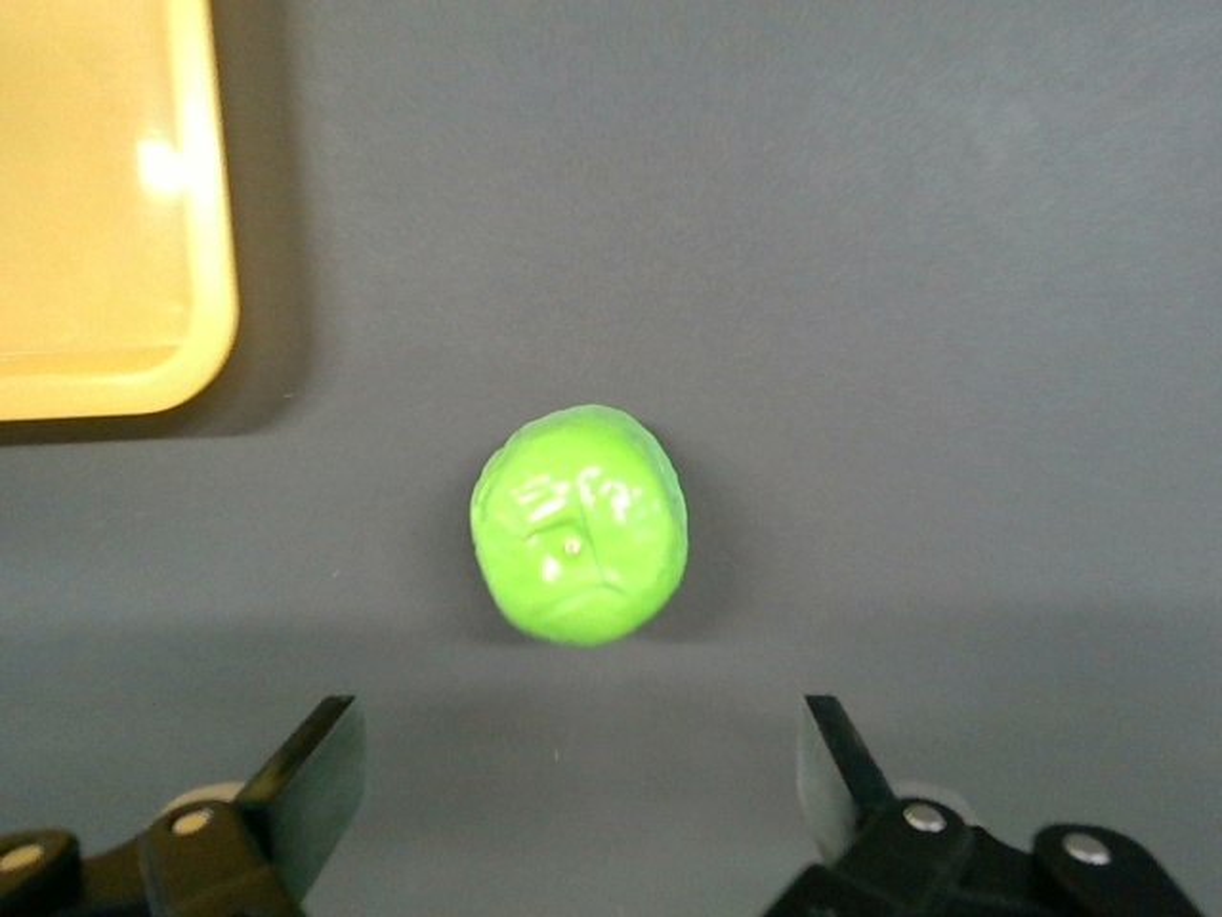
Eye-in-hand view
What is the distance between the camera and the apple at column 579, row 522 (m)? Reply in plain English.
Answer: The camera is separated from the apple at column 579, row 522 by 0.214 m.
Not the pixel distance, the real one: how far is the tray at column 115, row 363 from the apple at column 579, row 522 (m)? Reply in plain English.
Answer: The 3D distance between the tray at column 115, row 363 and the apple at column 579, row 522 comes to 0.188 m.
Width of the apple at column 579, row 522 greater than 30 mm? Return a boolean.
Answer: True
